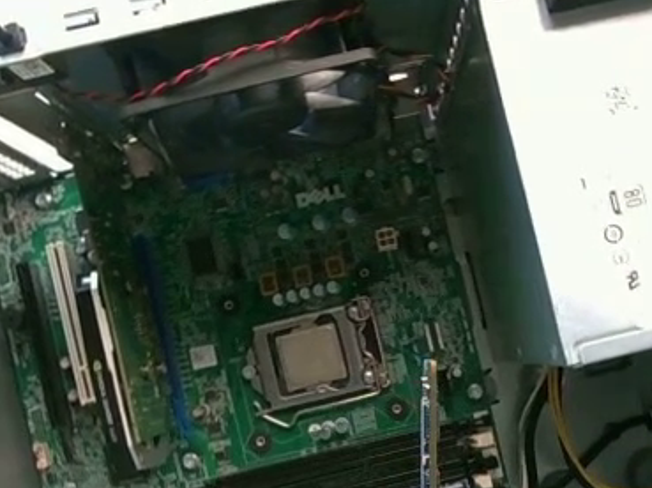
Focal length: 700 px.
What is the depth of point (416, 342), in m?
0.38
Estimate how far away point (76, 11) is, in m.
0.22
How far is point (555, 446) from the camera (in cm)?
38.7
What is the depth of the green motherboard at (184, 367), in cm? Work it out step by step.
Real span ~ 24.4 cm
Edges: (24, 399), (469, 312)
Span in pixels = sqrt((469 - 24)**2 + (399 - 312)**2) = 453 px
Depth = focal length * real span / span in pixels = 700 * 24.4 / 453 = 37.7 cm
